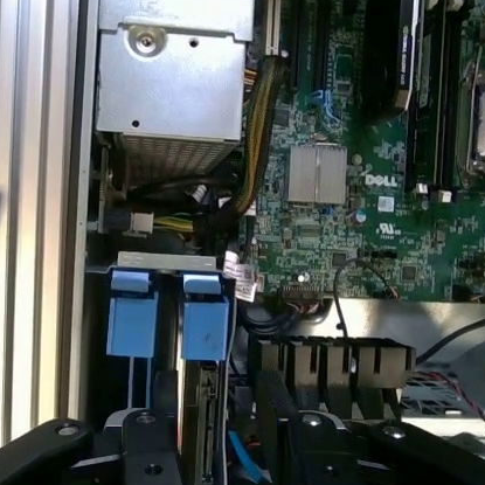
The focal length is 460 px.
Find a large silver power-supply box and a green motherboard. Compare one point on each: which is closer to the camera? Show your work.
Large silver power-supply box: at (177, 16), depth: about 19.6 cm
Green motherboard: at (478, 240), depth: about 36.8 cm
Depths: 19.6 < 36.8
Closer: large silver power-supply box
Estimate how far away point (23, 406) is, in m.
0.363
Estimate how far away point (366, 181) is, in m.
0.358
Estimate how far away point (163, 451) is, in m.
0.092
